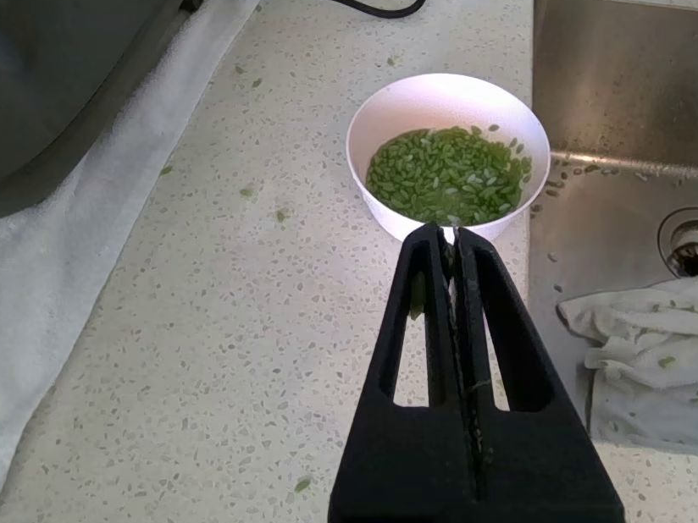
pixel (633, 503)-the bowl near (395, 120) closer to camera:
Pixel (633, 503).
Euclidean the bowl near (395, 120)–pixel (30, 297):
10 inches.
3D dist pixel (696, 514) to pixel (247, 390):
10 inches.
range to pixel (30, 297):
14 inches.
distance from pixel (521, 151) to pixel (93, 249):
11 inches.
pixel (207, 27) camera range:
18 inches.
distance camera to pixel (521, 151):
14 inches.
